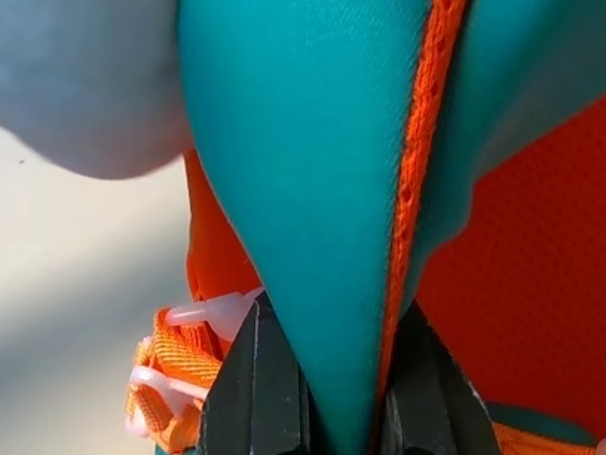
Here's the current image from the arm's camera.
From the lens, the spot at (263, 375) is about 9.0 centimeters away.
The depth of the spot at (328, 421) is 9.2 centimeters.
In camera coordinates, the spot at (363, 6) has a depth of 6.7 centimeters.
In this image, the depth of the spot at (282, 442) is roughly 7.8 centimeters.
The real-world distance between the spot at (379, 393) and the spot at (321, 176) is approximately 3.5 centimeters.
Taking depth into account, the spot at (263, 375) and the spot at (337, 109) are 4.2 centimeters apart.
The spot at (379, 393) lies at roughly 8.9 centimeters from the camera.
